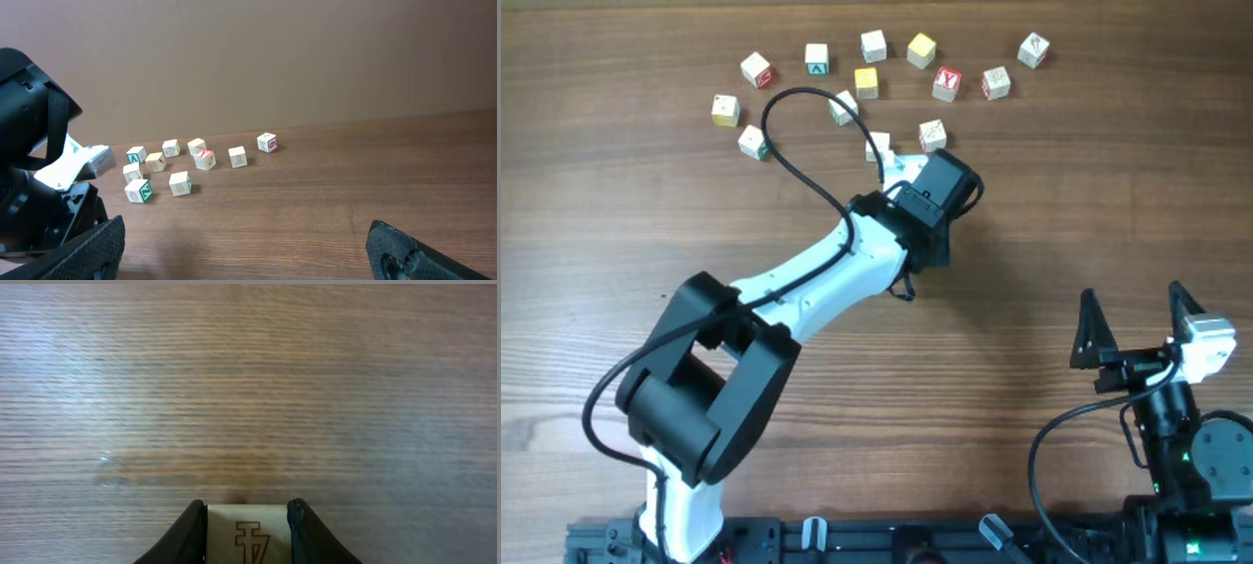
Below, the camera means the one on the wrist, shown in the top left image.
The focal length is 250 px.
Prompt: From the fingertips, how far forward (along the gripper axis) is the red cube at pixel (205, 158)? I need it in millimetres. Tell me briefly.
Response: Looks like 360 mm.

